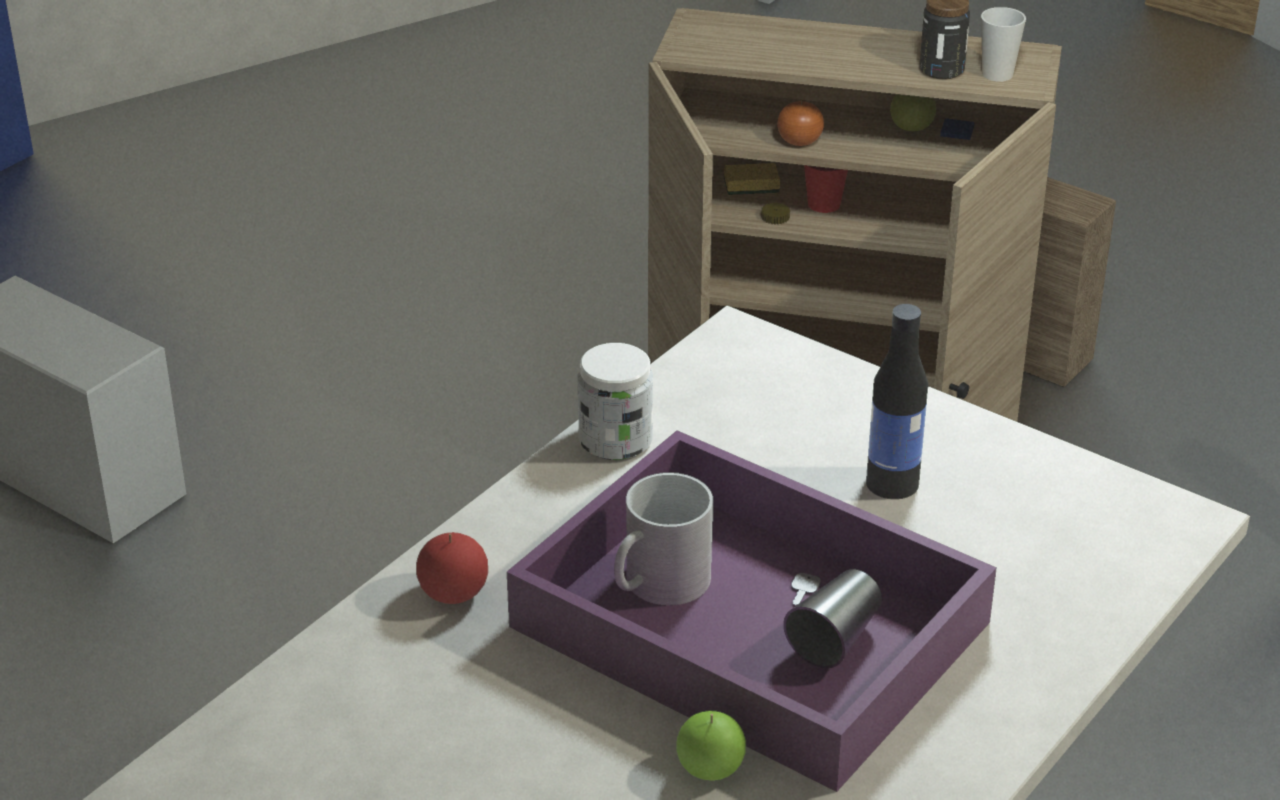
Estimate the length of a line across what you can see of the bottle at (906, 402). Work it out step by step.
Real size: about 5.8 cm
Edge pixels: (872, 399), (926, 404)
Size in the image = sqrt((926 - 872)^2 + (404 - 399)^2) = 54 px
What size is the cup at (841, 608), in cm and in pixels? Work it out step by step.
Real size: about 10.7 cm
Edge pixels: (797, 653), (871, 579)
Size in the image = sqrt((871 - 797)^2 + (653 - 579)^2) = 105 px
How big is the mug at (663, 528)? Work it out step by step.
Real size: about 13.8 cm
Edge pixels: (661, 604), (665, 473)
Size in the image = sqrt((665 - 661)^2 + (604 - 473)^2) = 131 px
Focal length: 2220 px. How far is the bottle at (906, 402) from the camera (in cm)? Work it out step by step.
Depth = focal length * real size / size in the image = 2220 * 5.8 / 54 = 238.4 cm
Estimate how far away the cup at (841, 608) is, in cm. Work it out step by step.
Depth = focal length * real size / size in the image = 2220 * 10.7 / 105 = 226.2 cm
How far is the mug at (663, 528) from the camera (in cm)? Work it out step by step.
Depth = focal length * real size / size in the image = 2220 * 13.8 / 131 = 233.9 cm
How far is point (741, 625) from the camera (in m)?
2.30
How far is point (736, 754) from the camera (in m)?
2.10
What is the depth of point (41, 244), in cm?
461.3
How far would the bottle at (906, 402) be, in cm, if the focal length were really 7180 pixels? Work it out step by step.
Depth = focal length * real size / size in the image = 7180 * 5.8 / 54 = 771.2 cm
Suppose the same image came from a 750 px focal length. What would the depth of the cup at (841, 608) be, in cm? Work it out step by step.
Depth = focal length * real size / size in the image = 750 * 10.7 / 105 = 76.4 cm
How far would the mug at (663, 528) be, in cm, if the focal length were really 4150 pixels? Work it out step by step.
Depth = focal length * real size / size in the image = 4150 * 13.8 / 131 = 437.2 cm
